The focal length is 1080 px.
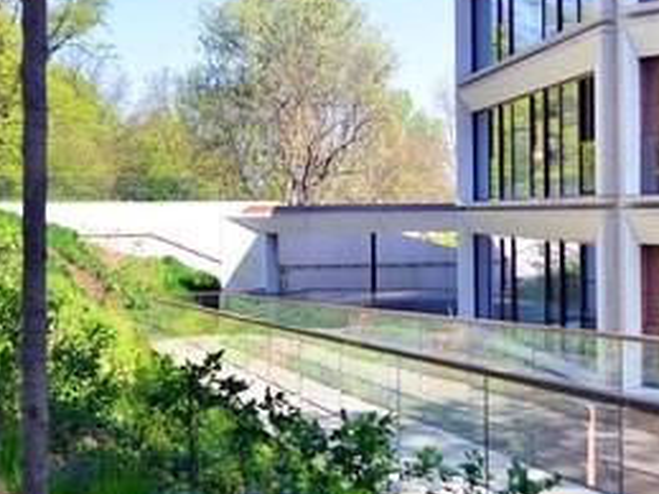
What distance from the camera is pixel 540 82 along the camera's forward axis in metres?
21.0

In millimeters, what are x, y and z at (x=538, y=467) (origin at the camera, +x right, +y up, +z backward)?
(1374, -1450, -7044)

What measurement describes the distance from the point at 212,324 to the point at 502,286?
1125 centimetres

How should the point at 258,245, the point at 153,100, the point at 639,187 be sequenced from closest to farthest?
1. the point at 639,187
2. the point at 258,245
3. the point at 153,100

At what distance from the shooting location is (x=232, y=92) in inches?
1733

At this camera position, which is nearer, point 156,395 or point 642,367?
point 156,395

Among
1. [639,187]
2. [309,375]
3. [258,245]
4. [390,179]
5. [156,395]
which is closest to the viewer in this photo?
[156,395]

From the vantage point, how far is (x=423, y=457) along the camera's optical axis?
5731 mm

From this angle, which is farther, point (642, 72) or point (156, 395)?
point (642, 72)

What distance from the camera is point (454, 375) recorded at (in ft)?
25.9

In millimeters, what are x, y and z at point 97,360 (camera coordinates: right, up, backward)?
(-2103, -1035, -10332)

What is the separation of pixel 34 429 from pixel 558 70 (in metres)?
16.9

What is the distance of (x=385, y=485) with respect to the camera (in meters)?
6.26

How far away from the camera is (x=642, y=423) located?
19.4 ft

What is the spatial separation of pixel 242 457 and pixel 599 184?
12046 millimetres

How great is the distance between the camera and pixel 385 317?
591 inches

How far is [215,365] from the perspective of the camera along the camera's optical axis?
24.3 ft

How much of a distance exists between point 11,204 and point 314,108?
38.8ft

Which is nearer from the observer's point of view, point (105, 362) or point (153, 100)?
point (105, 362)

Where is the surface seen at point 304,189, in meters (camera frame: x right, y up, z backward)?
(-0.98, 2.33, -44.04)

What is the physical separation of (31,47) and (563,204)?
51.9 ft

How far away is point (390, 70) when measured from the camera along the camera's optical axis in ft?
144

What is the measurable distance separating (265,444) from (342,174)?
3906cm
